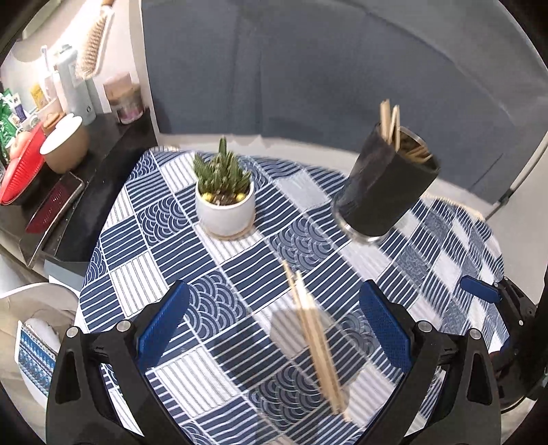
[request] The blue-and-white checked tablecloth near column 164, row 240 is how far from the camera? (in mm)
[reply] In camera coordinates, the blue-and-white checked tablecloth near column 164, row 240 has a depth of 271 millimetres.
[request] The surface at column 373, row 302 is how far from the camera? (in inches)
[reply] The distance from the camera to the surface at column 373, row 302 is 3.6 inches.
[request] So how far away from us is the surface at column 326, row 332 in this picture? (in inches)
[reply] Along the camera's viewing axis, the surface at column 326, row 332 is 9.1 inches out.
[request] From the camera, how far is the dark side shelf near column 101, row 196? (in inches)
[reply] From the viewpoint of this photo, the dark side shelf near column 101, row 196 is 10.4 inches away.
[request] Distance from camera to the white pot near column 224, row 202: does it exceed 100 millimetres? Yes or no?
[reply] yes
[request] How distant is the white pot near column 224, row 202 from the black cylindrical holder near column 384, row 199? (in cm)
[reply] The distance from the black cylindrical holder near column 384, row 199 to the white pot near column 224, row 202 is 20.0 centimetres.
